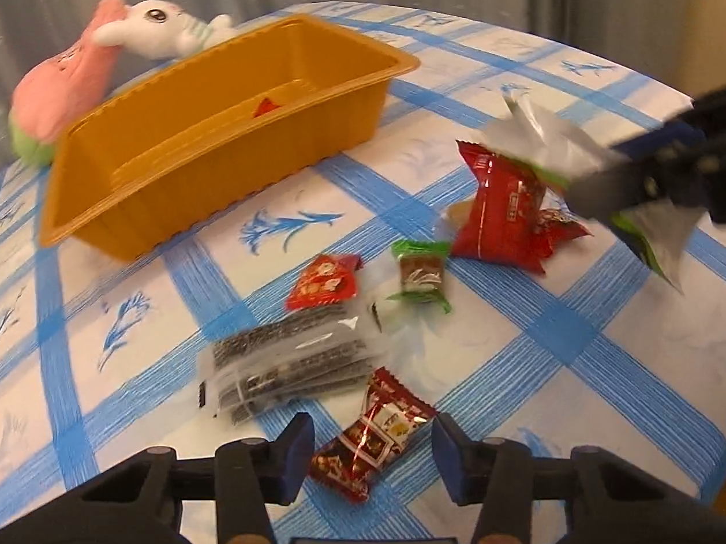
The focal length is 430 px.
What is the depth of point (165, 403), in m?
0.196
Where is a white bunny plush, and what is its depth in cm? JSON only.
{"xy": [156, 29], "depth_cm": 38.8}
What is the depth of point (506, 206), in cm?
18.9
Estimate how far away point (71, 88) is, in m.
0.375
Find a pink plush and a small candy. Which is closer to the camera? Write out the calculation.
Pink plush: at (69, 83), depth ~ 37.5 cm
Small candy: at (393, 412), depth ~ 16.0 cm
Compare the depths: 16.0 < 37.5
Closer: small candy
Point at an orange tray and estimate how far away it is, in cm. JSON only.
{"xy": [127, 198], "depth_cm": 21.9}
